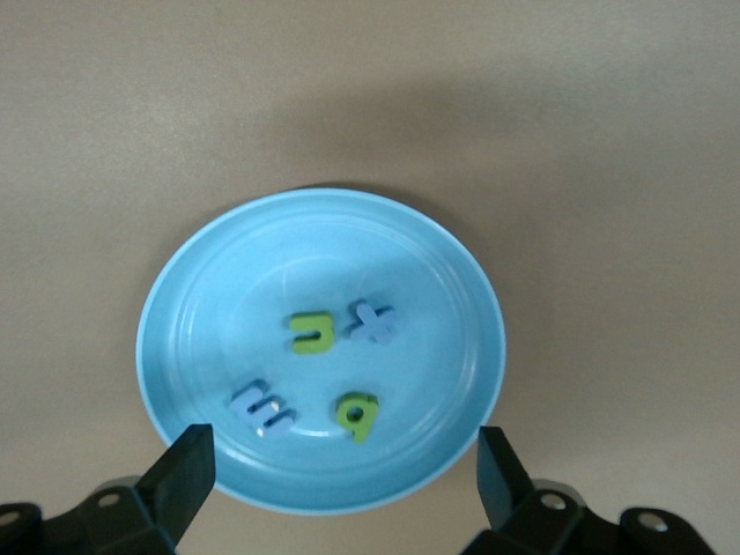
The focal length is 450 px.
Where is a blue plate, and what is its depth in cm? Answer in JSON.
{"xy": [289, 253], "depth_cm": 24.5}
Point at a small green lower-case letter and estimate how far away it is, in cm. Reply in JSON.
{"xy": [359, 407], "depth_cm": 28.0}
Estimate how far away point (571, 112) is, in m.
0.241
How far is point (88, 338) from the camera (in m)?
0.256
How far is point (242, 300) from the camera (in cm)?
25.1
